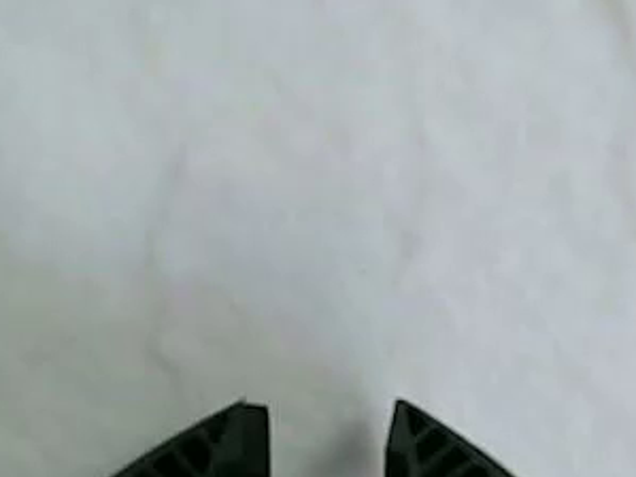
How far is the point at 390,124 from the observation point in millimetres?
136

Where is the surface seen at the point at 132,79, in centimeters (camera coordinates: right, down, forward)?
(-2.6, -2.3, 13.9)

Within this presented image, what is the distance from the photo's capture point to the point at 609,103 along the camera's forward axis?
0.441 ft

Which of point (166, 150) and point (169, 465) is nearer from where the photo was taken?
point (169, 465)

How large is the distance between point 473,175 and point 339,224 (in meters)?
0.020

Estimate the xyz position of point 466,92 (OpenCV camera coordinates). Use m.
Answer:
(0.021, -0.020, 0.136)

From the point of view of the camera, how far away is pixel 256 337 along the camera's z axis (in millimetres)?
136

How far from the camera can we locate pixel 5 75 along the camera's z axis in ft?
0.458

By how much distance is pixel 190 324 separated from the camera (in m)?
0.137

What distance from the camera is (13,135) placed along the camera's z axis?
0.139 m

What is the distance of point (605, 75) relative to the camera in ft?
0.441

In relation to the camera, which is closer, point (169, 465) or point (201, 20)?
point (169, 465)

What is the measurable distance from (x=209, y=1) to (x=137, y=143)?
0.074ft

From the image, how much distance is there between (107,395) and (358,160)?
0.162 ft

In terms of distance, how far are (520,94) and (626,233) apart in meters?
0.024

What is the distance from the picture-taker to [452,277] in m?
0.135

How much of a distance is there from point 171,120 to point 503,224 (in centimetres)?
4.9

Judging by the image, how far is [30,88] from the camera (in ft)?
0.457

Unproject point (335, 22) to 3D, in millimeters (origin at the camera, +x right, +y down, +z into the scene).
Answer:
(2, -30, 137)

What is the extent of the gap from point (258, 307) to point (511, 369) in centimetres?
3.7
